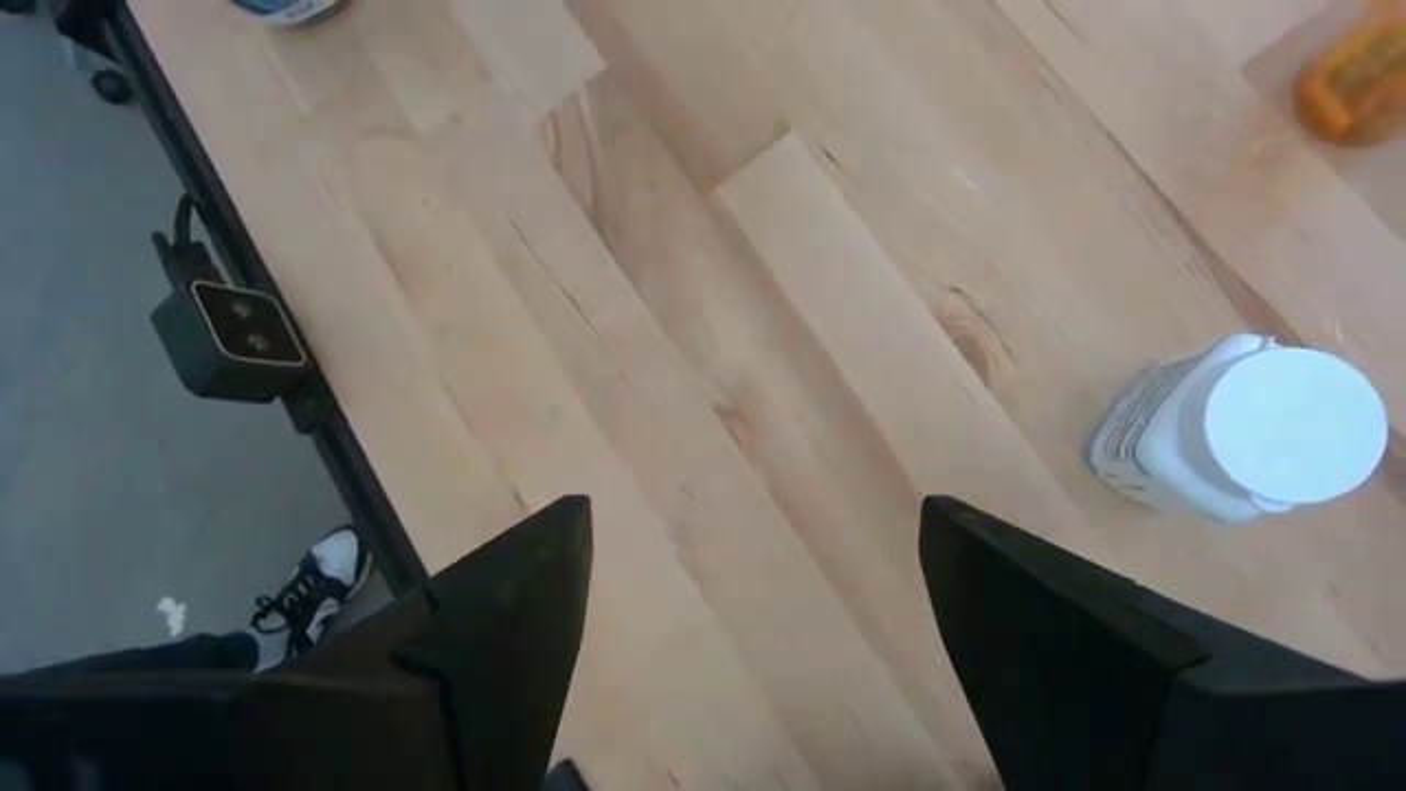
Query: Treating the image as a 2D array with row 0 at the bottom, is the white cap located at (1297, 409) in a higher-numbered row than the orange bottle located at (1349, 91)?
Result: No.
Query: Suppose the image is mirrored so that its top and bottom trade places. Is the white bottle located at (1242, 431) then on the left or right side?
Result: Right.
Query: Would a gripper nudging the orange bottle located at (1349, 91) straight to the image's vertical midline push it right or left?
Result: Left.
